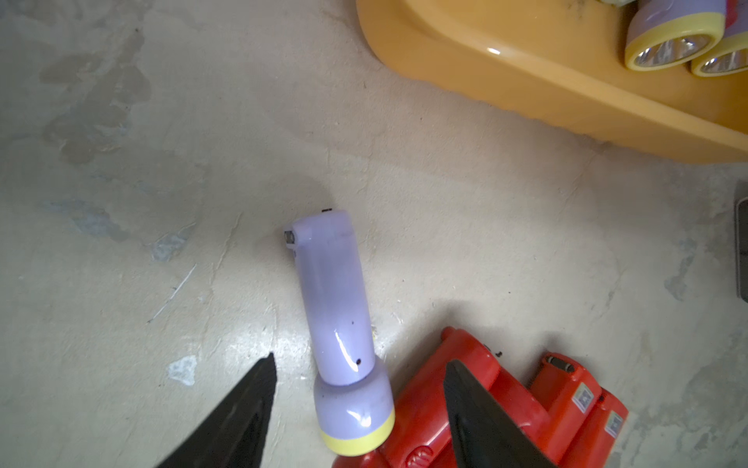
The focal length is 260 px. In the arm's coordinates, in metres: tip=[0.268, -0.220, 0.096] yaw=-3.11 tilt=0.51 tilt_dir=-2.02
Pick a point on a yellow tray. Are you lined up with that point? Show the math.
Yellow tray: pixel (570, 38)
Spot straight below the gripper: (342, 329)
Gap right in the picture ≈ 0.179 m
Gap up in the picture ≈ 0.181 m
Picture right, in the arm's axes = (cos(yaw), sin(yaw)) = (cos(-3.11), sin(-3.11)) = (-1.000, -0.032)
Picture up, in the arm's axes = (-sin(yaw), cos(yaw)) = (0.032, -1.000)
Move = gap right × picture right + gap up × picture up = 0.179 × (-1.000, -0.032) + 0.181 × (0.032, -1.000) = (-0.173, -0.187) m
Target = tip + move = (0.268, -0.220) + (-0.173, -0.187) = (0.095, -0.407) m
Length of the move = √((-0.173)² + (-0.187)²) = 0.255 m
Lined up (within 0.02 m)? 0.255 ≥ 0.02, so no
